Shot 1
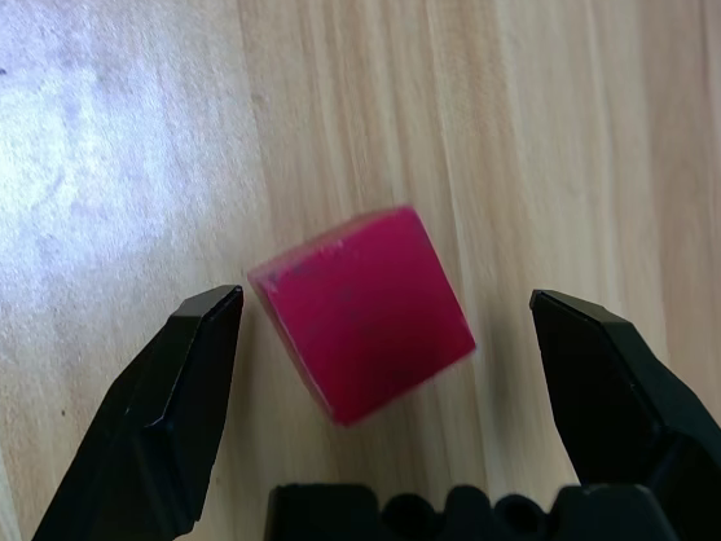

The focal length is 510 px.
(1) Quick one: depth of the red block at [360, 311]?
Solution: 5in, roughly.
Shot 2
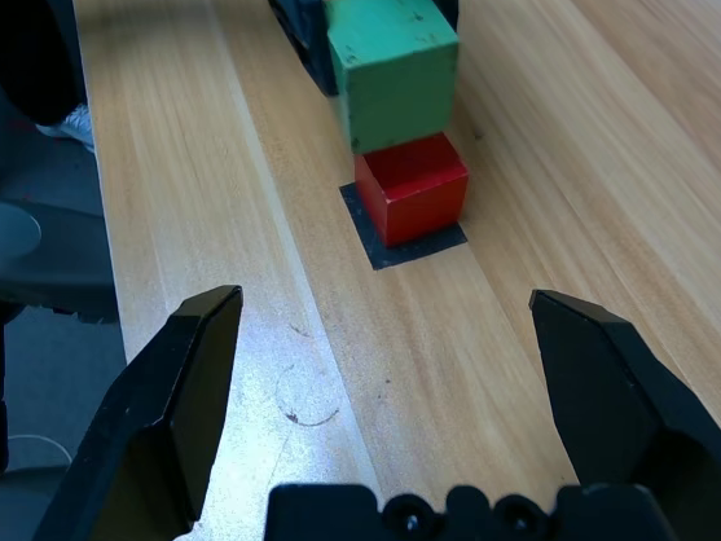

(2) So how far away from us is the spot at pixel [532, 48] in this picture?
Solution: Roughly 13in.
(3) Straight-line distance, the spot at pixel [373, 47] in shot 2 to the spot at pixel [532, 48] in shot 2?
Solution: My estimate is 7in.
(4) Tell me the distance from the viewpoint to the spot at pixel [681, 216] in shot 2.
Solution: Depth: 10in.
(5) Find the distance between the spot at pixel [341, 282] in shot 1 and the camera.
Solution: Roughly 5in.
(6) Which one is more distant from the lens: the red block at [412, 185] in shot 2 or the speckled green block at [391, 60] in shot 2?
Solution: The red block is more distant.
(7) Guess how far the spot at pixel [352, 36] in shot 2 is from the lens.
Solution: Its depth is about 7in.
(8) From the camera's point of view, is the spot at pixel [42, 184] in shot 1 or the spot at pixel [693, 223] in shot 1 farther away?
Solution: The spot at pixel [693, 223] in shot 1, I'd say.
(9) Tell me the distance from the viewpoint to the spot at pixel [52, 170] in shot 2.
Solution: Roughly 49in.
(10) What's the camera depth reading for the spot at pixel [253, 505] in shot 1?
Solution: About 6in.
